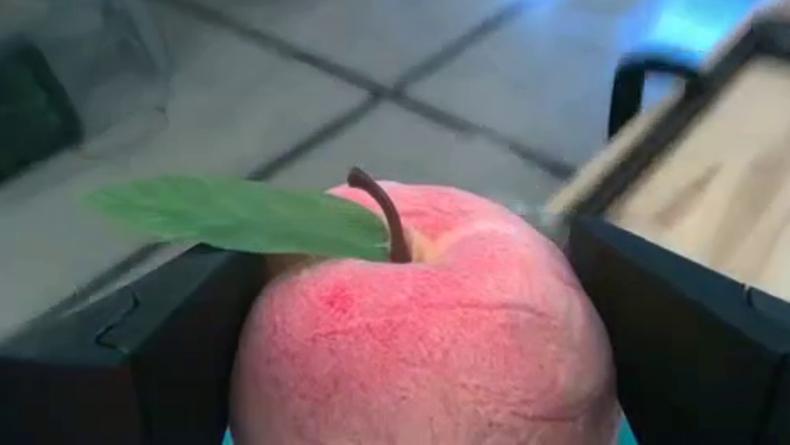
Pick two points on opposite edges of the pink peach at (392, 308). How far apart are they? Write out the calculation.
True size ~ 5.4 cm
Edge pixels: (252, 308), (594, 308)
Size in the image = 594 - 252 = 342 px
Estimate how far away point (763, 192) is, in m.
0.455
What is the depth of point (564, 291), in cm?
8.4
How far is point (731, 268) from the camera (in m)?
0.404
